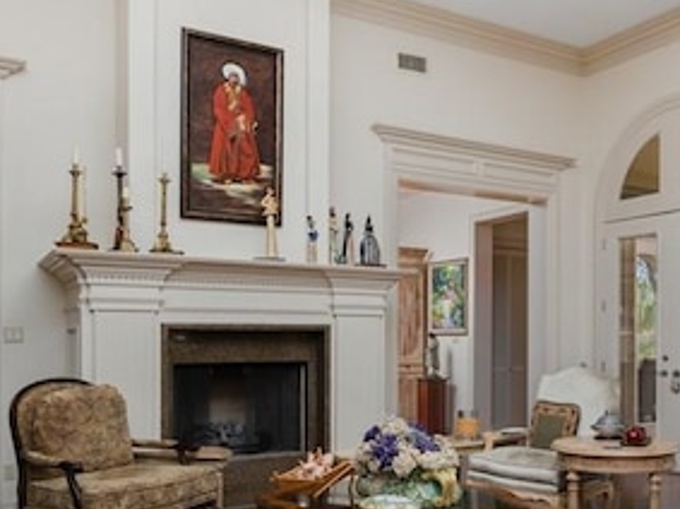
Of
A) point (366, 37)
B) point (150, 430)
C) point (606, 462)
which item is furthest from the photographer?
point (366, 37)

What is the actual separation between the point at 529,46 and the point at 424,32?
1.12 metres

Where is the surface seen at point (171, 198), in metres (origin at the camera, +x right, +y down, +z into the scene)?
(-1.08, -0.36, 5.91)

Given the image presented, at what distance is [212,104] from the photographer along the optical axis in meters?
6.05

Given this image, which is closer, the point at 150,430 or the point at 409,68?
the point at 150,430

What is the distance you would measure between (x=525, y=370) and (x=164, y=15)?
6.10m

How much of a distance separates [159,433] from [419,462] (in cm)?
284

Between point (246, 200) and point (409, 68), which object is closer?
point (246, 200)

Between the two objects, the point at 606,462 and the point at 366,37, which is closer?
the point at 606,462

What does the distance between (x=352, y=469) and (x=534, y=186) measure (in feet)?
15.6

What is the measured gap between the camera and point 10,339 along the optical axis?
5760mm

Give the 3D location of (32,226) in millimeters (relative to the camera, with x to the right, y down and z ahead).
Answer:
(-1935, -150, 5871)

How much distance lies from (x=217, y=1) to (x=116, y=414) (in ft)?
9.67

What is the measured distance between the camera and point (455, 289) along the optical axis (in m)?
10.3

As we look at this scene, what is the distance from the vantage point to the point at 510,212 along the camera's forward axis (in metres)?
9.23

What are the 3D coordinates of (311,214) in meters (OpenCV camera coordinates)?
(-0.18, -0.28, 6.28)

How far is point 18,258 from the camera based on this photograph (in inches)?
230

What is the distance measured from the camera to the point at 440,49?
24.1 ft

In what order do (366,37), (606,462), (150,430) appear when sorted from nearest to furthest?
(606,462) → (150,430) → (366,37)

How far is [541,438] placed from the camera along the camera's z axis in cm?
519

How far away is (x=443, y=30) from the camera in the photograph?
7319 mm

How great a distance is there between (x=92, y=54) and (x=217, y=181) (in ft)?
3.76

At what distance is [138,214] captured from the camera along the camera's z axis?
229 inches
